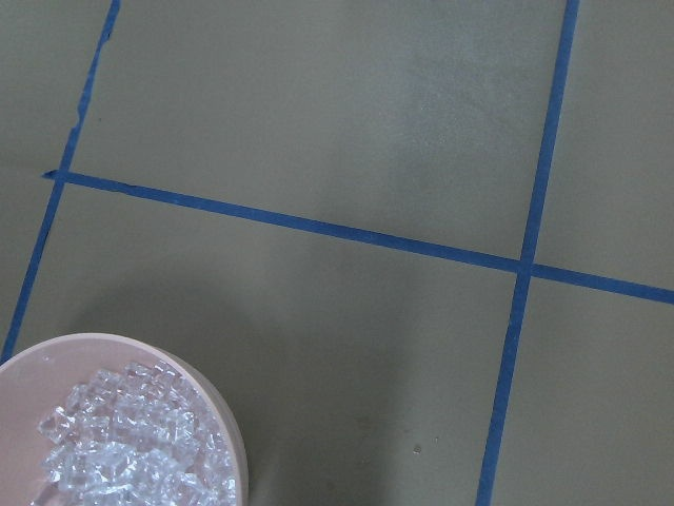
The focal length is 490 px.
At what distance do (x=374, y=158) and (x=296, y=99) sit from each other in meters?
0.09

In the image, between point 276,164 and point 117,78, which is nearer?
point 276,164

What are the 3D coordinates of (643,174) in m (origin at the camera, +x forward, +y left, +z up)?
(0.378, -0.238, 0.060)

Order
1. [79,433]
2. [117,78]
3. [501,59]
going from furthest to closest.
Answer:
1. [117,78]
2. [501,59]
3. [79,433]

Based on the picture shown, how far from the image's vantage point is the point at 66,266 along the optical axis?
16.64 inches

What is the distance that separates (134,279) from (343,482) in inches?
9.33

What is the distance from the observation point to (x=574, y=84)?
1.296 feet

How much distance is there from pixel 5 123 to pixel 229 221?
0.24 m

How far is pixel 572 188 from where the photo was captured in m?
0.38

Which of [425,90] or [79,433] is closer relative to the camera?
[79,433]

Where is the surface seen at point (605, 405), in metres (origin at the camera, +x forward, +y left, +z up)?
(0.356, -0.195, -0.113)

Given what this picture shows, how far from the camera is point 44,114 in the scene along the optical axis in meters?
0.45

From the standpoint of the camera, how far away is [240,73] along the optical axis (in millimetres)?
431

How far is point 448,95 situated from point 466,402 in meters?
0.25

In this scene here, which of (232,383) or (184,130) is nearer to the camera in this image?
(232,383)

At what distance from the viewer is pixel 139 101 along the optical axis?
1.439 feet

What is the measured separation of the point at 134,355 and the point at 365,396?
175mm

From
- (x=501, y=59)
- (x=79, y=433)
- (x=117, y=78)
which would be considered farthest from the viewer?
(x=117, y=78)

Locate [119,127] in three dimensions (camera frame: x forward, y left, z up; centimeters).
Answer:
(43.7, 19.6, 11.2)

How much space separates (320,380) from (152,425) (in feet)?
0.42

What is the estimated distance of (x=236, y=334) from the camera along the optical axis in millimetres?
396

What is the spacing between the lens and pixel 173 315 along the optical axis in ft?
1.33

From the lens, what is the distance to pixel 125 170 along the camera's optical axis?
43.0 cm
